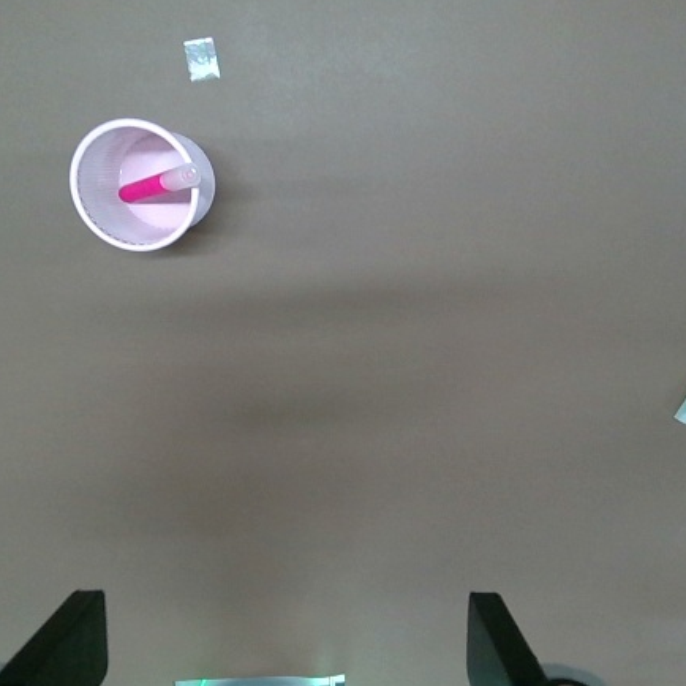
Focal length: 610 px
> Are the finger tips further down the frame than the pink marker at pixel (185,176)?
yes
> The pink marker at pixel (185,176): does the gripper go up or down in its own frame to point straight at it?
up
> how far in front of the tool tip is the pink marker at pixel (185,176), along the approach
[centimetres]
26.7
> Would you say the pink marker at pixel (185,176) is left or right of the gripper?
left
